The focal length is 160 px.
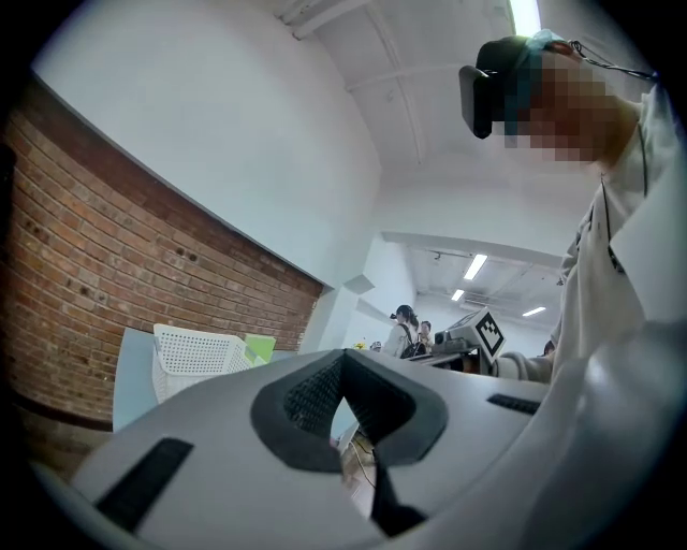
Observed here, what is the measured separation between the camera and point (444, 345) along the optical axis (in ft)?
0.724

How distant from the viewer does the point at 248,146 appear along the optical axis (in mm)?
622

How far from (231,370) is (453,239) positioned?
5.881 ft

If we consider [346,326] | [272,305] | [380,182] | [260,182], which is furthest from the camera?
[380,182]

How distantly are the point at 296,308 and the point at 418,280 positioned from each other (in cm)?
482.9

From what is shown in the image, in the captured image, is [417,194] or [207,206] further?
[417,194]

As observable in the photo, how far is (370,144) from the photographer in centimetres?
157.8

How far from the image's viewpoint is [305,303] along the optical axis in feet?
4.544

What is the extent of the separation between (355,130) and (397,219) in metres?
1.007

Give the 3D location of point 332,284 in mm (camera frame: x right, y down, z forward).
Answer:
(-94, 108, 1422)

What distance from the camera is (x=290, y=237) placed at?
38.53 inches

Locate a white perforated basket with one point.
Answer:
(198, 353)

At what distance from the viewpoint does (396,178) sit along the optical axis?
178.3cm

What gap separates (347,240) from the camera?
1.500 metres

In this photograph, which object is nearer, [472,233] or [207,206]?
[207,206]

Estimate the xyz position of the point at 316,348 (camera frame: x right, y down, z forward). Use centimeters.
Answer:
(-23.4, 67.4, 133.4)

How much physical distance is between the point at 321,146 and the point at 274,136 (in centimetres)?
41.3

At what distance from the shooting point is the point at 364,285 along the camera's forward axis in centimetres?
159.8
